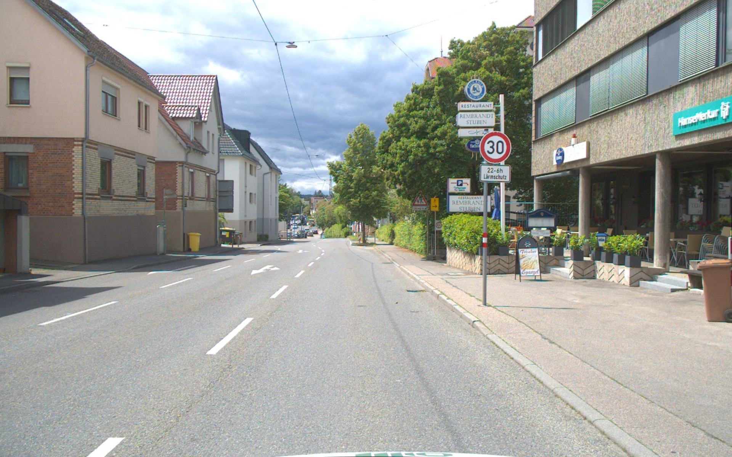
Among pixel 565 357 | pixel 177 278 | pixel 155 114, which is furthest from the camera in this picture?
pixel 155 114

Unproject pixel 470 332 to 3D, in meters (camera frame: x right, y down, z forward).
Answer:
(1.49, 1.56, 9.35)

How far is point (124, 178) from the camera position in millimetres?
26889

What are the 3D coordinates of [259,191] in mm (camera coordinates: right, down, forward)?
(-13733, -3899, 74902)

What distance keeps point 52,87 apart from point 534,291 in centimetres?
1841

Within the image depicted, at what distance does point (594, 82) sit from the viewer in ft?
65.4

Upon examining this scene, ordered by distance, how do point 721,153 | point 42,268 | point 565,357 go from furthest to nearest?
1. point 42,268
2. point 721,153
3. point 565,357

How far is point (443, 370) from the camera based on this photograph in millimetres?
6998

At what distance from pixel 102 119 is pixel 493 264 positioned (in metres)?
16.0

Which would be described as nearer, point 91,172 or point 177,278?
point 177,278

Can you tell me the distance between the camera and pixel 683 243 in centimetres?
1724

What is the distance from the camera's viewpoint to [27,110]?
2261 centimetres

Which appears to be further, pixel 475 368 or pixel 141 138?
pixel 141 138

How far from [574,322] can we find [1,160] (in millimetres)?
21524

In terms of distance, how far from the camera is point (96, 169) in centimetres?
2394

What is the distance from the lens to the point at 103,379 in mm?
6363

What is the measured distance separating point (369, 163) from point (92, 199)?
3787 centimetres

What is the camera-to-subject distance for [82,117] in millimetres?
22707

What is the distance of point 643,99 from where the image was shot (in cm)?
1620

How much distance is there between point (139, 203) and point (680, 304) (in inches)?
946

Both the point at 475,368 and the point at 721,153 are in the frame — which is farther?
the point at 721,153

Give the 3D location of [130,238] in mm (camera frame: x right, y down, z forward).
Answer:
(-10755, 605, 27458)

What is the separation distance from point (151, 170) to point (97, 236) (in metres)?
7.26
